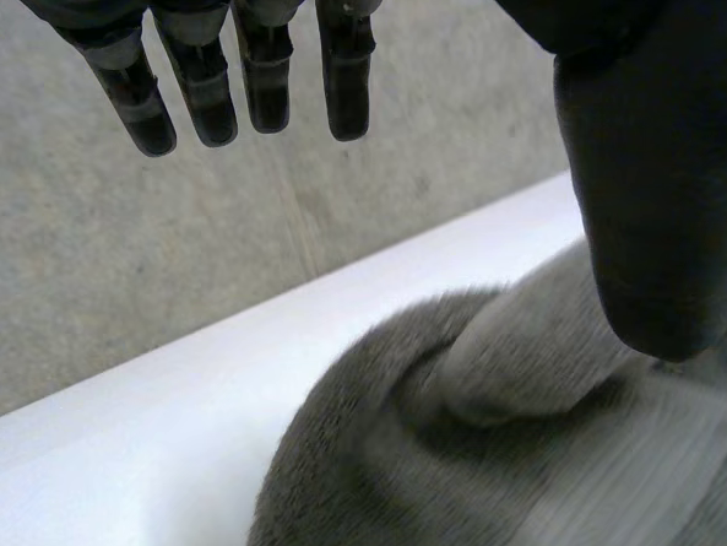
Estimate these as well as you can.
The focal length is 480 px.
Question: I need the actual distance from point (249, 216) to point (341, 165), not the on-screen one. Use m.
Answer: 0.151

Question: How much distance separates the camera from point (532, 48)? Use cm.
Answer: 80.9

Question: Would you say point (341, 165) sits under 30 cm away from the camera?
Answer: No.

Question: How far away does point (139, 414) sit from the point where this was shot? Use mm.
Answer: 456

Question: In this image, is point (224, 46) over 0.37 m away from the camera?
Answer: Yes.

